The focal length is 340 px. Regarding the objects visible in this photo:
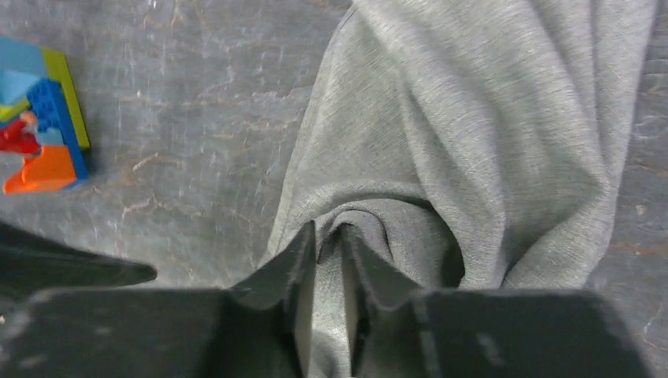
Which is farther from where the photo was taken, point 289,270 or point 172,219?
point 172,219

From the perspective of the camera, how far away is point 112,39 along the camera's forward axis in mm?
301

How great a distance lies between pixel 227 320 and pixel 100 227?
0.354m

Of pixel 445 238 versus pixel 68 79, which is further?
pixel 68 79

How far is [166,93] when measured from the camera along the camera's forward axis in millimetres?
281

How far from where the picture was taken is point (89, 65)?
31.4cm

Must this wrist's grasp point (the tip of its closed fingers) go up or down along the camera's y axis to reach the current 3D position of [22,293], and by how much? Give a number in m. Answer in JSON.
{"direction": "down", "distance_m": 0.038}

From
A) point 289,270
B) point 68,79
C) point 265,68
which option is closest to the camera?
point 289,270

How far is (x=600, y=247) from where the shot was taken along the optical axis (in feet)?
0.561

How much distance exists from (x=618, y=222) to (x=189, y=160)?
0.940 ft

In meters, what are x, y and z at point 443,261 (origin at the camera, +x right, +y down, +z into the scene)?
(0.062, 0.040, 0.189)

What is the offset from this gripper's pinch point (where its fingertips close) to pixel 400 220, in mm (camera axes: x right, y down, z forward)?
(38, 0, 34)

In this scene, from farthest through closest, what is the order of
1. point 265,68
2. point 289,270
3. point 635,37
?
point 265,68, point 635,37, point 289,270

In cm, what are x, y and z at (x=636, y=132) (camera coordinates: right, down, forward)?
(15.4, -2.9, 17.1)

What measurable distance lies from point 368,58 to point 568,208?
13.8cm

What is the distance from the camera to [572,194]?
0.565 ft

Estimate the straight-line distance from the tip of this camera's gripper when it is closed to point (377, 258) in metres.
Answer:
0.051

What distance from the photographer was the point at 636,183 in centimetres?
17.2

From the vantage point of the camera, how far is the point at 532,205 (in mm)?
182

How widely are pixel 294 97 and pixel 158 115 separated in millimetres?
129

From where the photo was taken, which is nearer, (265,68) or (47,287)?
(47,287)

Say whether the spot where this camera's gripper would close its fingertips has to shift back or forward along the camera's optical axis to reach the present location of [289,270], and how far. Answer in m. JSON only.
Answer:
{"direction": "back", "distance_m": 0.059}

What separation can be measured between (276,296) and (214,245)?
8.58 inches

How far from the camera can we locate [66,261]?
0.552ft

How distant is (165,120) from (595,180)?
29.9cm

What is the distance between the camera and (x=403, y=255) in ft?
0.576

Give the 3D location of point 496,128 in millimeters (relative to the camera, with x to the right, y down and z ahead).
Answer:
(88, -33, 181)
